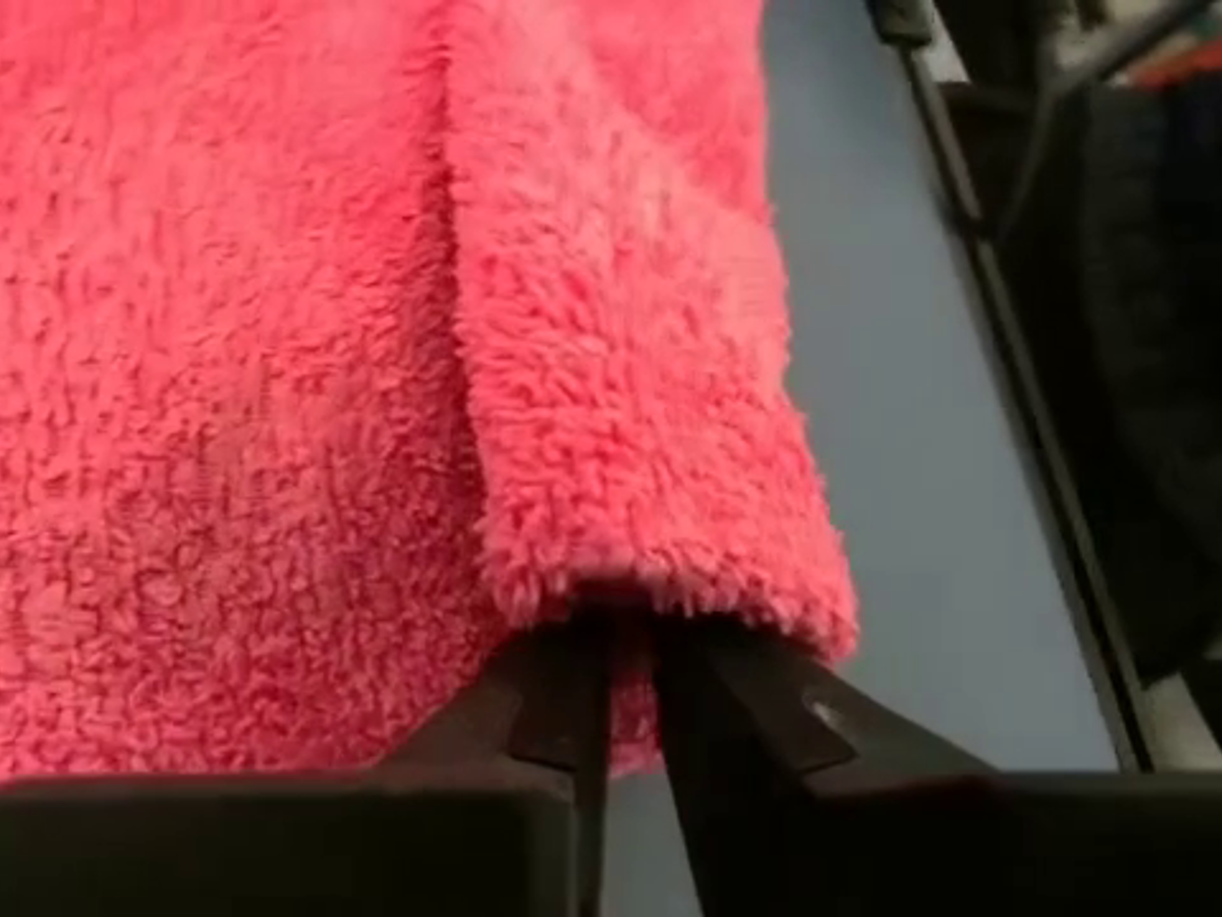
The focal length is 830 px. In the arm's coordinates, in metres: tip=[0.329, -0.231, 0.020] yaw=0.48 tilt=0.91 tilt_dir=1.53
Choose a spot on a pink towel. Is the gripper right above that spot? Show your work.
Pink towel: pixel (258, 319)
Where the gripper would land: (628, 610)
Offset right in the picture ≈ -0.050 m
Offset up in the picture ≈ 0.034 m
Picture right, in the arm's axes = (cos(yaw), sin(yaw)) = (cos(0.48), sin(0.48)) = (0.887, 0.462)
Picture up, in the arm's axes = (-sin(yaw), cos(yaw)) = (-0.462, 0.887)
Move = offset right × picture right + offset up × picture up = -0.050 × (0.887, 0.462) + 0.034 × (-0.462, 0.887) = (-0.060, 0.007) m
New position = tip + move = (0.329, -0.231) + (-0.060, 0.007) = (0.269, -0.224) m
Distance to move = √((-0.060)² + 0.007²) = 0.060 m
Lined up (within 0.02 m)? 0.060 ≥ 0.02, so no
